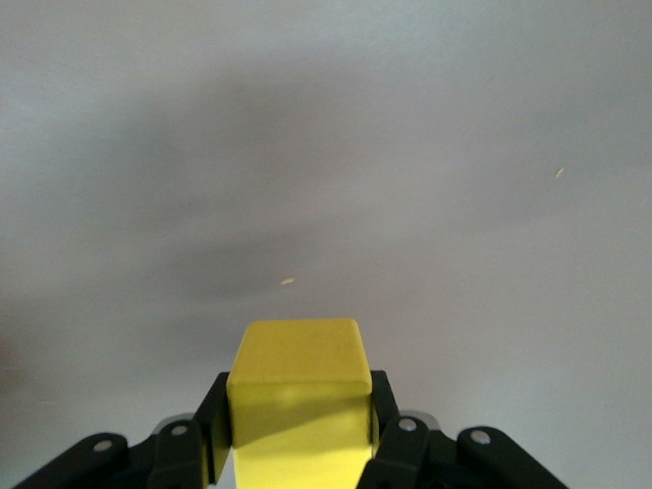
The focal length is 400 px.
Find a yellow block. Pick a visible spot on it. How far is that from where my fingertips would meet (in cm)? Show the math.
Where the fingertips would meet: pixel (302, 389), depth ≈ 16.4 cm
Yellow block: pixel (300, 379), depth ≈ 13.8 cm
Forward = object depth − fingertip depth = 13.8 − 16.4 = -2.6 cm
Right of the fingertips ≈ 0.1 cm
Down from the fingertips ≈ -1.3 cm
Straight-line distance = √(forward² + right² + down²) = √((-2.6)² + 0.1² + (-1.3)²) = 2.9 cm
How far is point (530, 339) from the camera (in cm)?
39.1
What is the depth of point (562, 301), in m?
0.369
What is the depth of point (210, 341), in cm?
39.6
